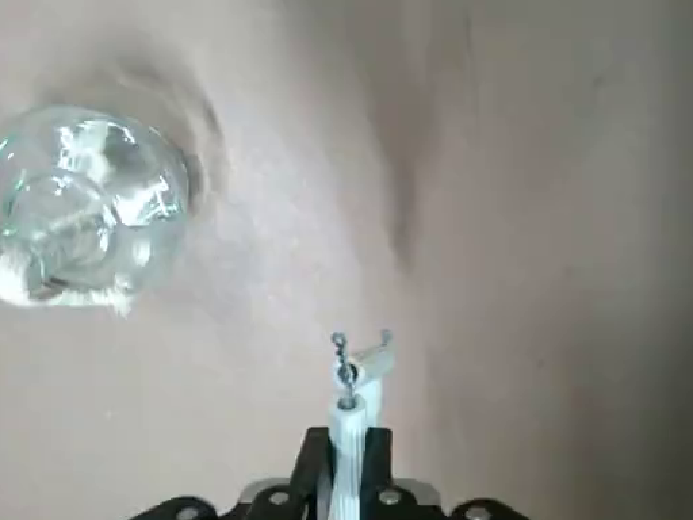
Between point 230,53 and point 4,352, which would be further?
point 4,352

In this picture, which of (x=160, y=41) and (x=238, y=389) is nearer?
(x=160, y=41)

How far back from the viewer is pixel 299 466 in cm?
12.4

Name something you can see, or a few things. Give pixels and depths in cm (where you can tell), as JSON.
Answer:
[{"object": "clear glass alcohol lamp", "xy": [77, 211]}, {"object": "white clay triangle", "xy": [352, 382], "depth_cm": 15.8}]

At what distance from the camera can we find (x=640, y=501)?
0.332m

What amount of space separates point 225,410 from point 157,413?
40 mm

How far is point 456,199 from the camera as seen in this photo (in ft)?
0.819

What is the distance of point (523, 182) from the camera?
24.5 cm

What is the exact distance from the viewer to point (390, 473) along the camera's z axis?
0.120 meters

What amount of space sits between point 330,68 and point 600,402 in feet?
0.783

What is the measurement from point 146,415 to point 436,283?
187 millimetres

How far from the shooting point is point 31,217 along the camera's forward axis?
0.192 metres

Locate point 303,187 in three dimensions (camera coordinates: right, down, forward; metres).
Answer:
(-0.020, -0.034, 0.250)

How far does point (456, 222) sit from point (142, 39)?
0.159 meters

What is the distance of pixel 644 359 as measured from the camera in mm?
284

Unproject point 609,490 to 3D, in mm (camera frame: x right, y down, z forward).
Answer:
(174, 153, 328)

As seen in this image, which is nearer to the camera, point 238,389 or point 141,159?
point 141,159

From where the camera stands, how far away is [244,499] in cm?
11.0
